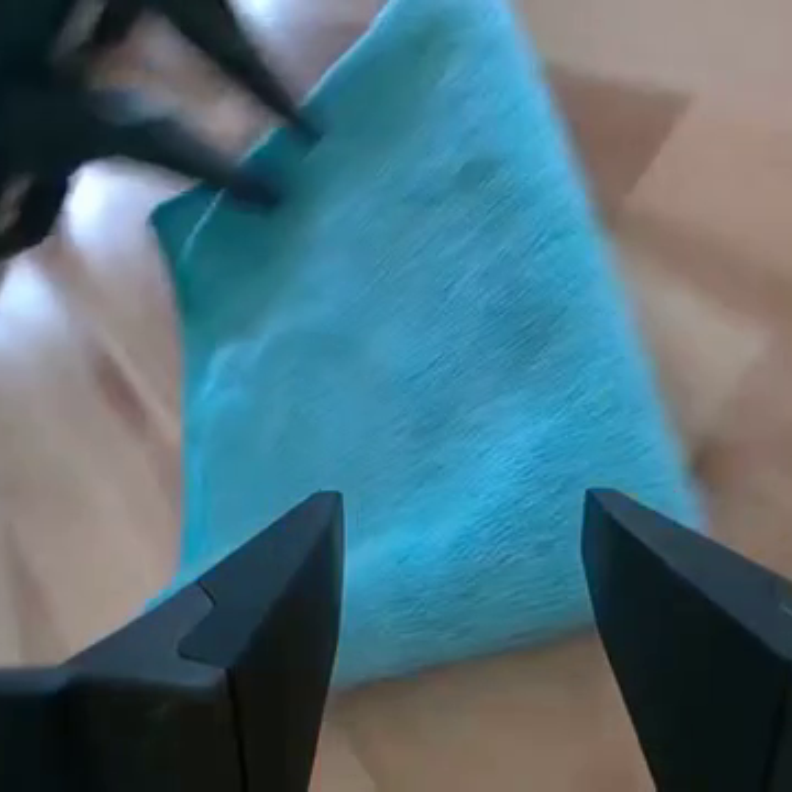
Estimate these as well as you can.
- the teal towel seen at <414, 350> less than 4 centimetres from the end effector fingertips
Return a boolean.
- False
